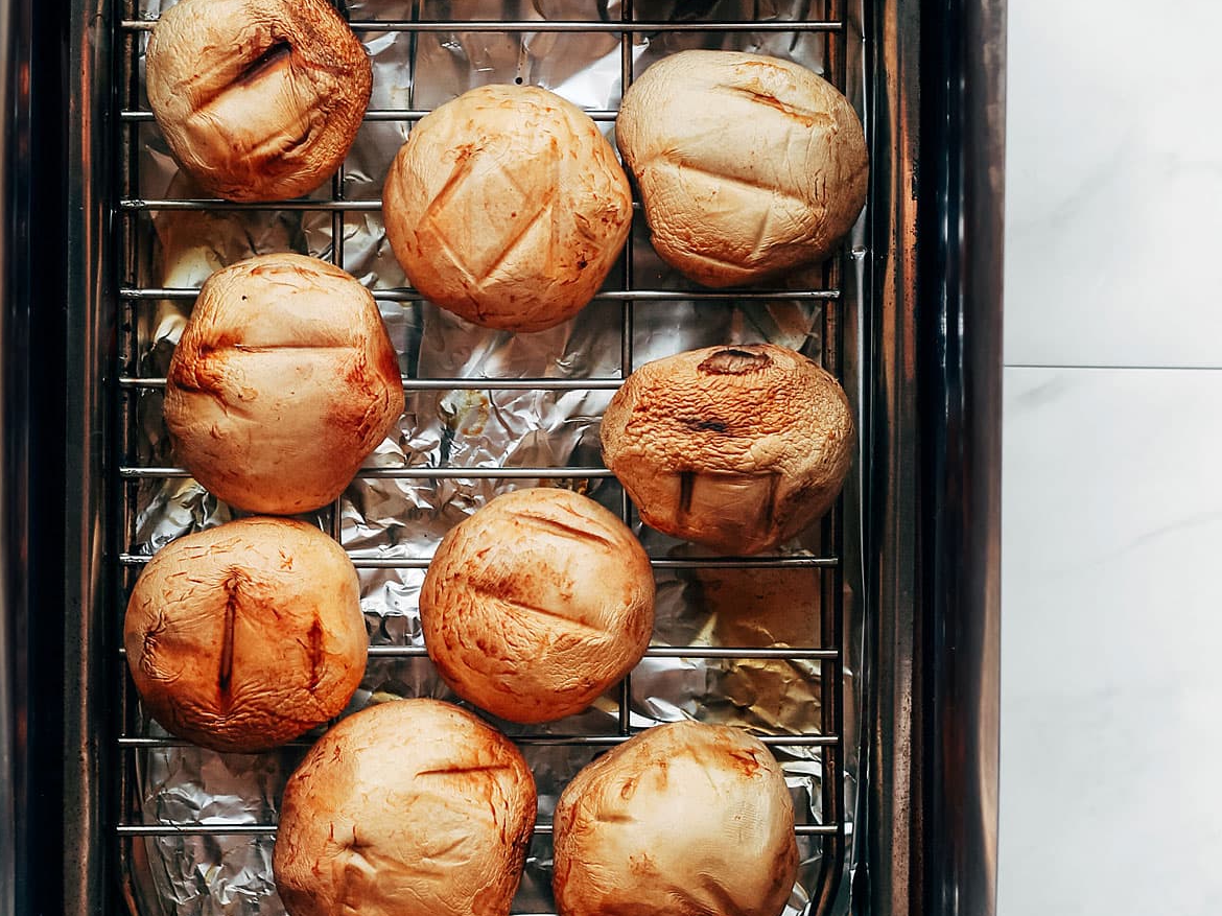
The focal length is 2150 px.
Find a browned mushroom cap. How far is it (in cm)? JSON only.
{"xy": [675, 860], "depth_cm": 37.8}
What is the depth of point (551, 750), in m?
0.417
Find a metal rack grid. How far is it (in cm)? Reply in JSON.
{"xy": [330, 521], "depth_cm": 41.7}
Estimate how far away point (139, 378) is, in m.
0.412
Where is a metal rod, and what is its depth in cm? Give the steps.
Pixel: (274, 824)
Opposite edges: (116, 830), (846, 824)
Span in pixels = sqrt((846 - 116)^2 + (830 - 824)^2) = 730 px
Real span ≈ 14.1 cm
Depth = focal length * real span / span in pixels = 2150 * 14.1 / 730 = 41.5 cm
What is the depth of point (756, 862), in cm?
38.0
